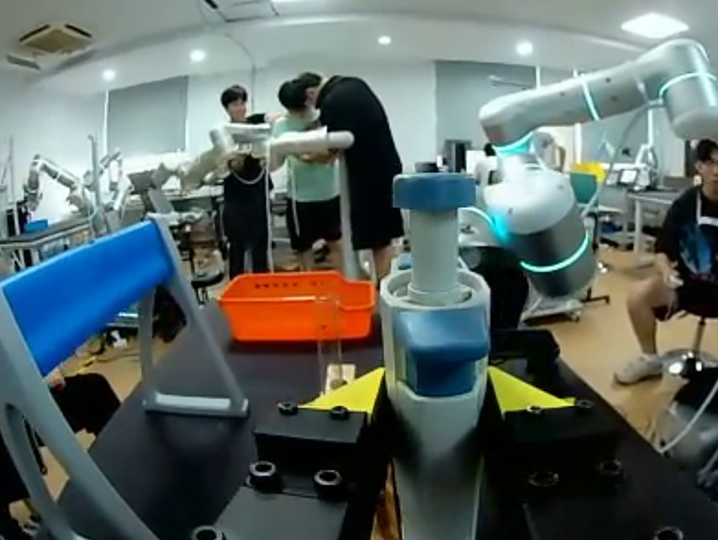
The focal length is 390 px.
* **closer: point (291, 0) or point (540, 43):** Point (291, 0)
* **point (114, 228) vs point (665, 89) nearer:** Point (665, 89)
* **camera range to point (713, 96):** 0.40 metres
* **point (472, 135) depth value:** 5.39 metres
